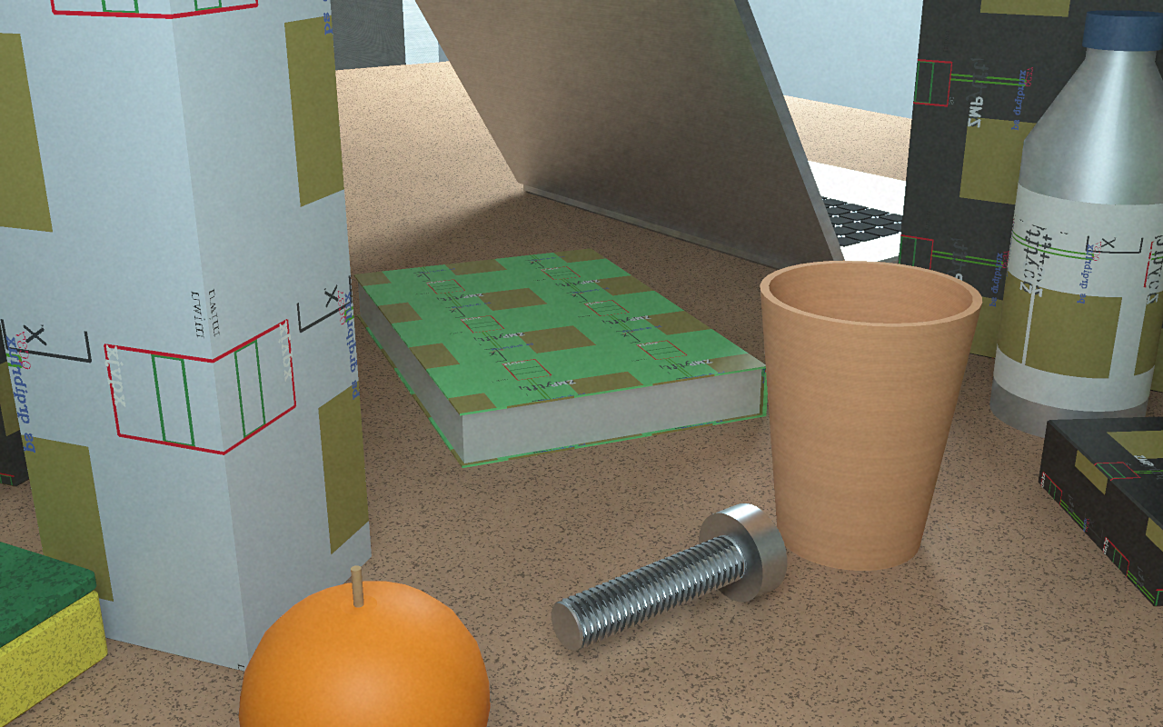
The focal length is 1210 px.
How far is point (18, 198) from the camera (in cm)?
33.0
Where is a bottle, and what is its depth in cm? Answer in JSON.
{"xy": [1088, 239], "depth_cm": 48.4}
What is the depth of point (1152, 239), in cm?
48.3
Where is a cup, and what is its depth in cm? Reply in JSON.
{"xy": [861, 403], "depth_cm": 38.7}
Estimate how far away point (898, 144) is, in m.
1.139
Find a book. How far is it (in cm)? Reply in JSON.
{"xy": [551, 355], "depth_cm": 54.5}
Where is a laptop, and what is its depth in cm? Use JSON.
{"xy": [661, 125], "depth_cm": 73.3}
